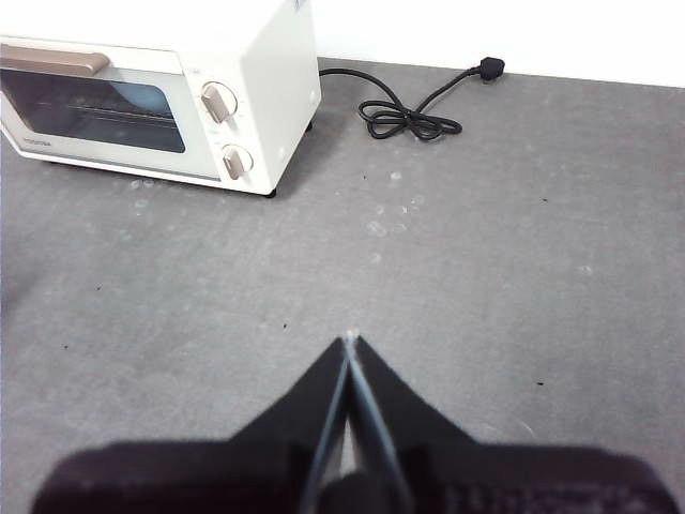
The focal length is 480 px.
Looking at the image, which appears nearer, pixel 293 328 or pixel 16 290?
pixel 293 328

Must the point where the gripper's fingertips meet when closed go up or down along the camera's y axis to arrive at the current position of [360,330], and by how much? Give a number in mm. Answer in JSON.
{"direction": "down", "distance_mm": 46}

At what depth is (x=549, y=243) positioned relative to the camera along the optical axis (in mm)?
543

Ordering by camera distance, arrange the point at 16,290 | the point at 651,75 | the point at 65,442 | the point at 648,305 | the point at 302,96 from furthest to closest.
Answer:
the point at 651,75, the point at 302,96, the point at 16,290, the point at 648,305, the point at 65,442

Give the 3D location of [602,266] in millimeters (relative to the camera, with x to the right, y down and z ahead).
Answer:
(269, 11, 520)

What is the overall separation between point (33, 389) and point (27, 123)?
338 millimetres

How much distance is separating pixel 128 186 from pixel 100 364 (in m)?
0.256

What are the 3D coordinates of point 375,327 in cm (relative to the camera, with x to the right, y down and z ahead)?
(2.4, 7.2, 48.5)

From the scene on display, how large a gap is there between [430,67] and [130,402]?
2.133 feet

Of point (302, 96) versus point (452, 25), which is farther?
point (452, 25)

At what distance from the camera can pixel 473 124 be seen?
68.9 cm

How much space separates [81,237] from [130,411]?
245mm

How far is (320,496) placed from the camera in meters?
0.087

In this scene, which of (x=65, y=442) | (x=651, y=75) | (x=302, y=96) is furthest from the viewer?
(x=651, y=75)

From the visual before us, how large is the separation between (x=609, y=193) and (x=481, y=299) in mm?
233

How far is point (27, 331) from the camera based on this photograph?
1.630 ft

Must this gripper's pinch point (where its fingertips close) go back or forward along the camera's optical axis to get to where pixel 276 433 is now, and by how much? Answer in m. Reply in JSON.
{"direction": "back", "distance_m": 0.043}

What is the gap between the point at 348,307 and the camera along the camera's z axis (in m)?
0.501

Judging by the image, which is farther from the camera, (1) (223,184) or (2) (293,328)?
(1) (223,184)

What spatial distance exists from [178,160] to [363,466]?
53.0 centimetres

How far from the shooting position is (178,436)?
42.3 centimetres

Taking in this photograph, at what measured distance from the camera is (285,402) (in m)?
0.091

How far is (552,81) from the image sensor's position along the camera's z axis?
0.749 metres

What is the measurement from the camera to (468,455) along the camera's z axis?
56 mm

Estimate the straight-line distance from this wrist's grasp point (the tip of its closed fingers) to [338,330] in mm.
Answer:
365

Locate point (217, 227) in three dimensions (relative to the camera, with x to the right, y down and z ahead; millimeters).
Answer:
(-160, -34, 580)

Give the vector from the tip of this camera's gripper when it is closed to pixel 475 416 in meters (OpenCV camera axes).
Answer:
(0.108, 0.111, 0.300)
